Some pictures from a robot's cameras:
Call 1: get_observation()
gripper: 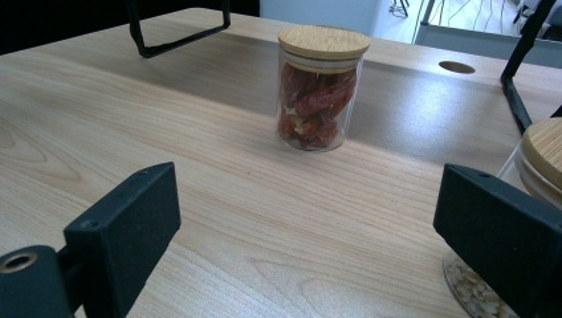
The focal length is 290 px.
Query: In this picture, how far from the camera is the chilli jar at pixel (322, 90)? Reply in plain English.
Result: That's 21.5 centimeters.
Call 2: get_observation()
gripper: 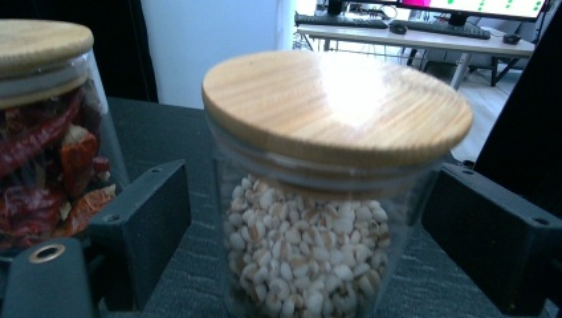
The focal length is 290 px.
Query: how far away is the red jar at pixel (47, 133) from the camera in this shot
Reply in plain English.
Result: It's 10.7 centimeters away.
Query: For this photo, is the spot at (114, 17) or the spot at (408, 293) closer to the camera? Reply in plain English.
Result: It looks like the spot at (408, 293) is nearer.
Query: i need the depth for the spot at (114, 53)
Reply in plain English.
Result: The camera is 124.8 centimeters from the spot at (114, 53).
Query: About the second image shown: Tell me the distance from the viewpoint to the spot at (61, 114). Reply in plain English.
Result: About 11.0 centimeters from the camera.
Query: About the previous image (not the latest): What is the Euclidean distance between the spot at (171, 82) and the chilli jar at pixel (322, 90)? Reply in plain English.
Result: roughly 19.9 centimeters
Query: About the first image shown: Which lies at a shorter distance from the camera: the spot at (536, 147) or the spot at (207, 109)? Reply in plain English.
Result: The spot at (536, 147) is the nearer one.
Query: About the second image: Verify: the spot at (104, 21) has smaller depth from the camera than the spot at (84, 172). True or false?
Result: false
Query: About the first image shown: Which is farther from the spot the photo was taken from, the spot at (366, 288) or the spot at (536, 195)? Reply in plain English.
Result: Probably the spot at (366, 288).
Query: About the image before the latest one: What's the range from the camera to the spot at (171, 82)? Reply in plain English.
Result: The depth is 33.2 centimeters.
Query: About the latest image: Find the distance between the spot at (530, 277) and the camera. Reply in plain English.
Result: Somewhere near 6.5 centimeters.
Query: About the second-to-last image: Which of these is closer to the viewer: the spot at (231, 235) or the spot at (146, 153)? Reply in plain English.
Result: That would be the spot at (231, 235).
